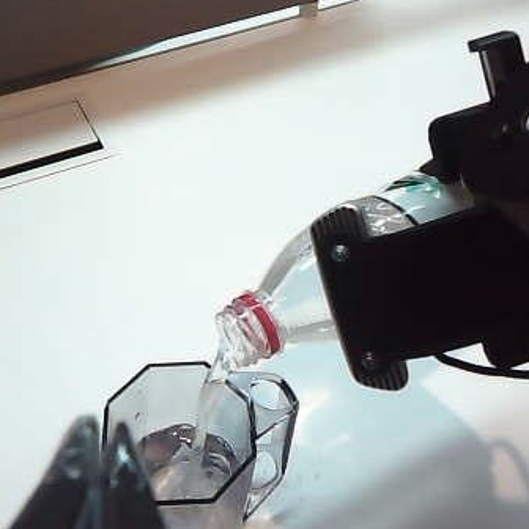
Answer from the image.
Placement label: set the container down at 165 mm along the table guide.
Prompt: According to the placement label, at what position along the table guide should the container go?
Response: 165 mm

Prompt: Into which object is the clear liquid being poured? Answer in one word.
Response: Mug

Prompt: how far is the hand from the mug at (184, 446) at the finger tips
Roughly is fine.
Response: Around 0.36 m

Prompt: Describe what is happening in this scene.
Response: A black robotic gripper is tilting a clear plastic bottle with a red ring at its neck. Clear liquid is pouring from it into a transparent, angular mug with a handle, above a white surface. Dark gripper tips also show at the lower left.

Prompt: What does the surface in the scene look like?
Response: It is a smooth, plain white surface, like a tabletop.

